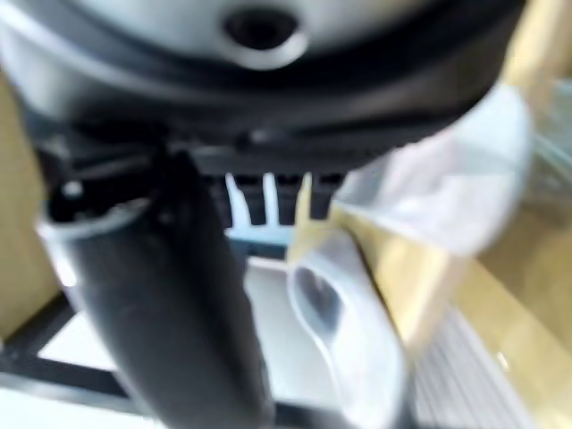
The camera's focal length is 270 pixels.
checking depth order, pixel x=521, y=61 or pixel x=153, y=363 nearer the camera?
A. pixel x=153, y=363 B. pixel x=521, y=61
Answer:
A.
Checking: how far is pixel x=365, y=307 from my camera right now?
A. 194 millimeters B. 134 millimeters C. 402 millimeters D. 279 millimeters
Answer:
A.
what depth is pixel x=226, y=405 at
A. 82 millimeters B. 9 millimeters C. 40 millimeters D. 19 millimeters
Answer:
A.
